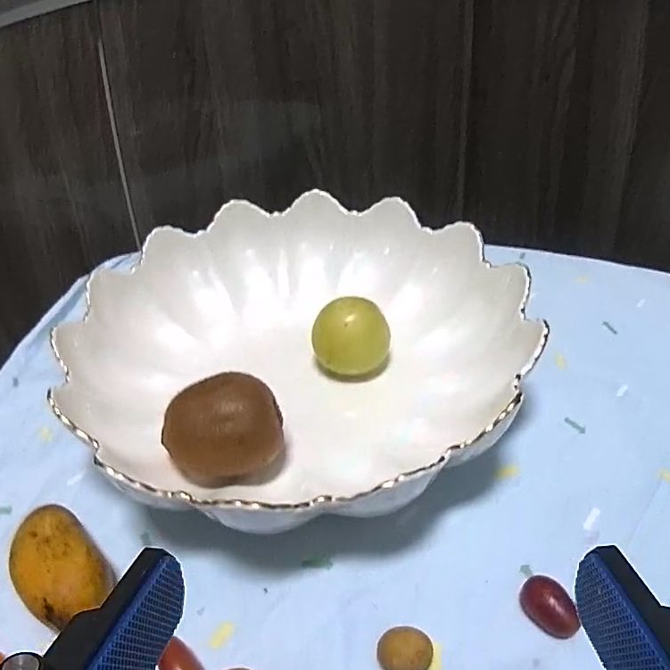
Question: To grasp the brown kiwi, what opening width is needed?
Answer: roughly 60mm

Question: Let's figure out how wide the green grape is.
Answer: About 47mm across.

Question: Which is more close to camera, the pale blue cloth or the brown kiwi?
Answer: Pretty sure it's the brown kiwi.

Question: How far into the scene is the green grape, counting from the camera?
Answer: About 320mm.

